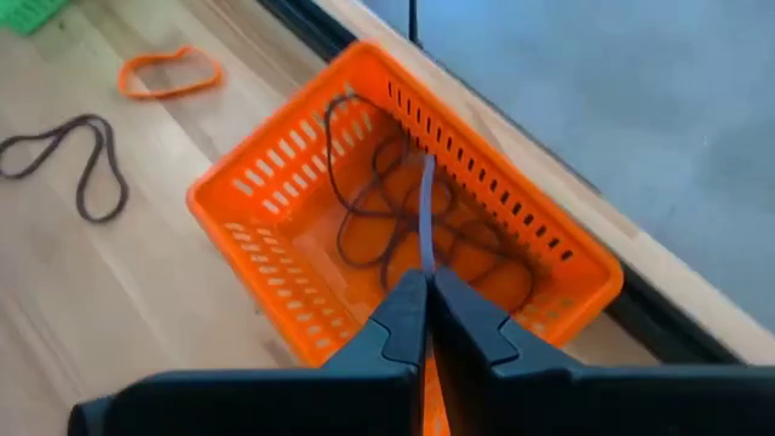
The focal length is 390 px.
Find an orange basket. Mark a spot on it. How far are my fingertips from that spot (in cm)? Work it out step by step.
Where the fingertips would meet: at (433, 284), depth ~ 10.9 cm
Orange basket: at (291, 206), depth ~ 22.0 cm
Ahead = object depth - fingertip depth = 22.0 - 10.9 = 11.1 cm
Right of the fingertips ~ -6.9 cm
Down from the fingertips ~ -2.4 cm
Distance = sqrt(ahead**2 + right**2 + down**2) = sqrt(11.1**2 + (-6.9)**2 + (-2.4)**2) = 13.3 cm
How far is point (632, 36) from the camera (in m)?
1.143
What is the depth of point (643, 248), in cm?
18.8
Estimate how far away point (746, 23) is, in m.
1.103
